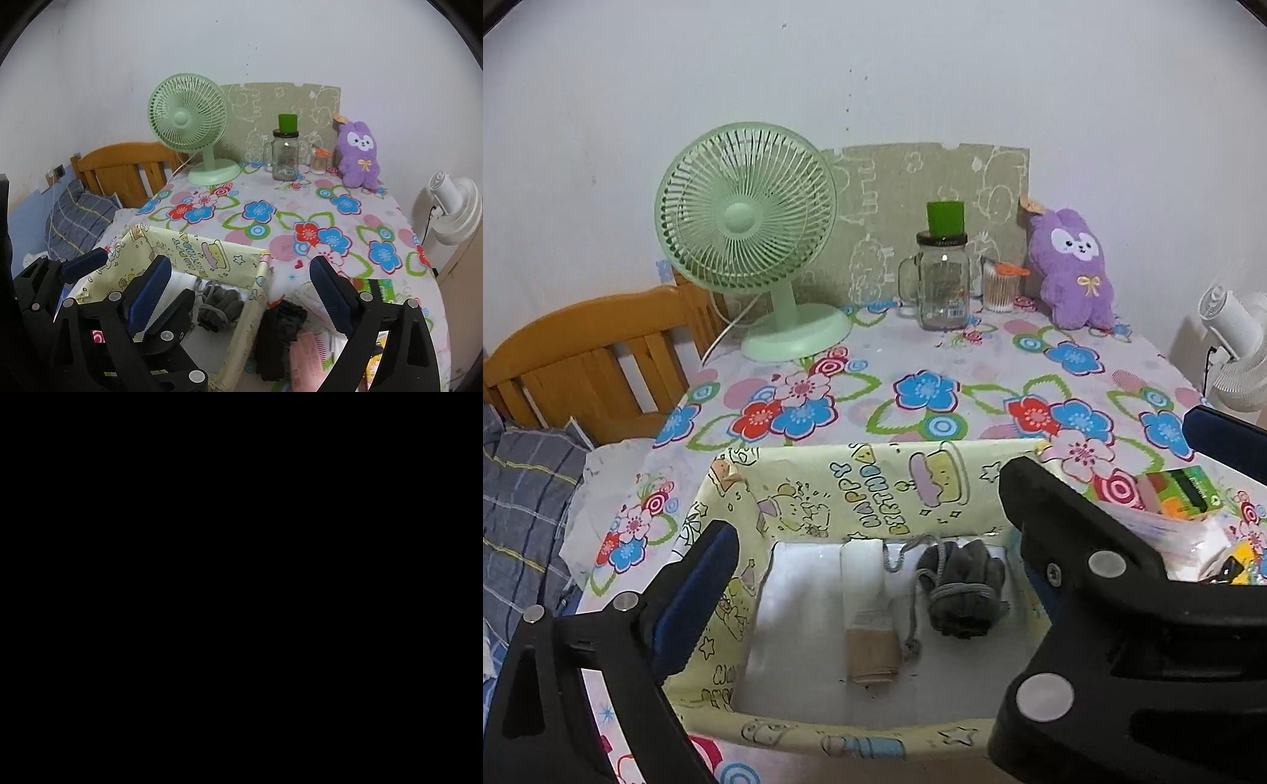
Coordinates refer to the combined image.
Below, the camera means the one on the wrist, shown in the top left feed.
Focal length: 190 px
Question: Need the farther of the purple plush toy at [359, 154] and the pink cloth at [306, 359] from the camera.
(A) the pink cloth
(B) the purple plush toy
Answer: (B)

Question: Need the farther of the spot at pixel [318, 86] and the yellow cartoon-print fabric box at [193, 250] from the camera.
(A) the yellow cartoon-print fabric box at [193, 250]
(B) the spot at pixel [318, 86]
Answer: (B)

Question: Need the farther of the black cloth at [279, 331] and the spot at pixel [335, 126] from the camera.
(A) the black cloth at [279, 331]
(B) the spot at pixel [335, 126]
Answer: (B)

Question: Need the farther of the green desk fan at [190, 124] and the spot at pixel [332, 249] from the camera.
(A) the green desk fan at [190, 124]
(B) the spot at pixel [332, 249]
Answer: (A)

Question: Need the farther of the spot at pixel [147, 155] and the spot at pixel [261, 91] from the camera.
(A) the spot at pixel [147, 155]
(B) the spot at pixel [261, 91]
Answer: (A)

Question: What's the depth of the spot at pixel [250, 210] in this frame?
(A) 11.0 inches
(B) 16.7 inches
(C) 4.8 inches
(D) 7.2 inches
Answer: (B)

